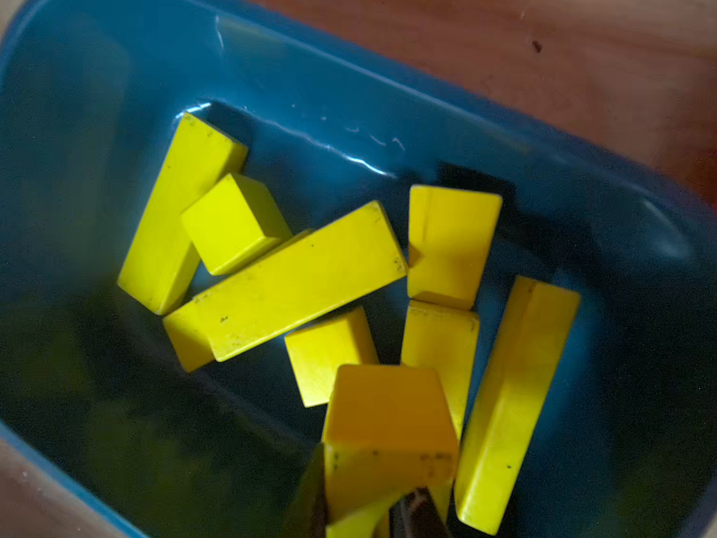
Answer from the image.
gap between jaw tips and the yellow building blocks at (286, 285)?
6.9 cm
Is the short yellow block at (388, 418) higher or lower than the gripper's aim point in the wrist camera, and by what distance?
Up: 2.8 cm
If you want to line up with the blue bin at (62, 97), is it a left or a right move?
Left
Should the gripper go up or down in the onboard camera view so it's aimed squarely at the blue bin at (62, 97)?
Up
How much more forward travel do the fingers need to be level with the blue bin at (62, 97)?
8.0 cm
